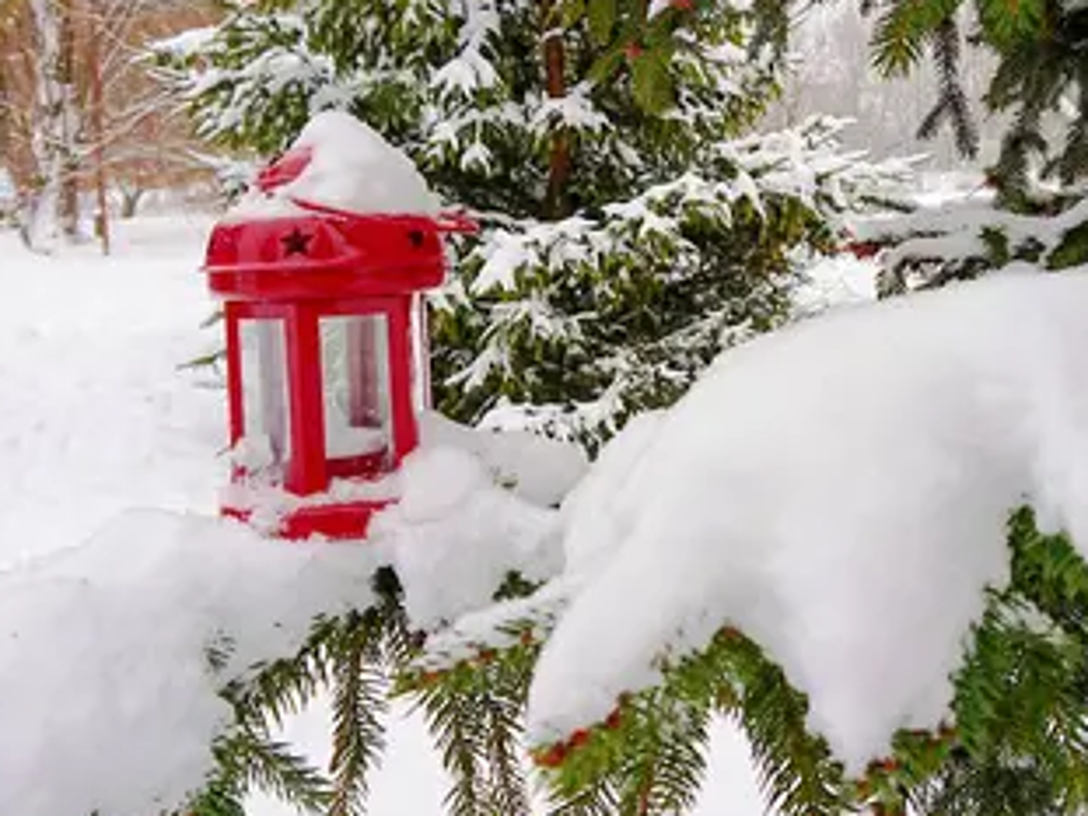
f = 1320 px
Distance of the conifer tree at (523, 138) from the lens?
[A] 43.2 inches
[B] 94.2 inches
Answer: B
How far does the camera sit from the lantern glass pane at (264, 393)?
[A] 8.0 inches
[B] 15.4 inches
[C] 29.8 inches
Answer: C
Please identify which of the spot at (306, 288) and the spot at (928, 625) is nearest the camera.
[A] the spot at (928, 625)
[B] the spot at (306, 288)
Answer: A
Which is at a greater distance from the camera, the spot at (337, 194) or the spot at (827, 187)?
[A] the spot at (827, 187)
[B] the spot at (337, 194)
Answer: A
How far would I have to move to get from the red lantern at (323, 348) to the spot at (827, 187) in a straight line?
[A] 125.5 inches
[B] 67.1 inches
Answer: B
please estimate depth for the red lantern
[A] 13.0 inches
[B] 19.5 inches
[C] 29.2 inches
Answer: C
